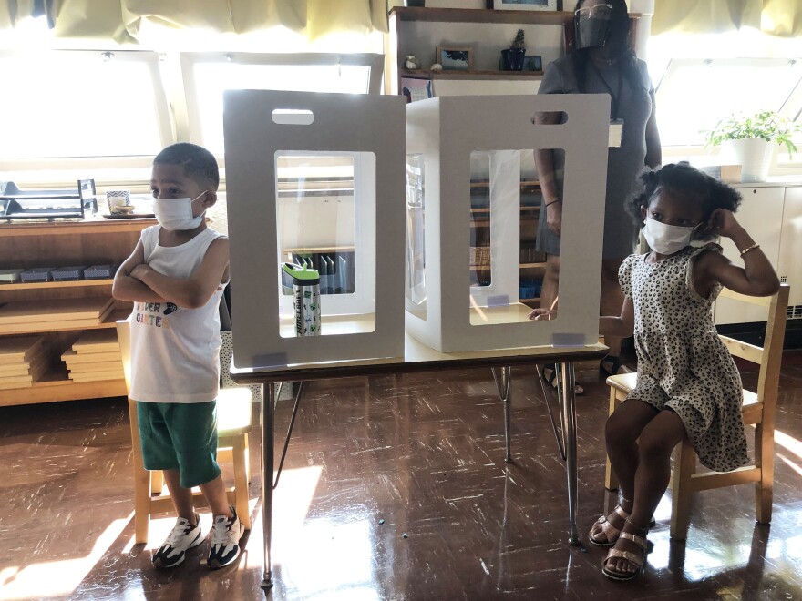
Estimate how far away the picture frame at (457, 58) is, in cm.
335.0
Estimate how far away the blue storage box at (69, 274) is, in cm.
277.7
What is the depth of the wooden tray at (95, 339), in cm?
276.6
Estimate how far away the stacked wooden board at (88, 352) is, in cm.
276.8
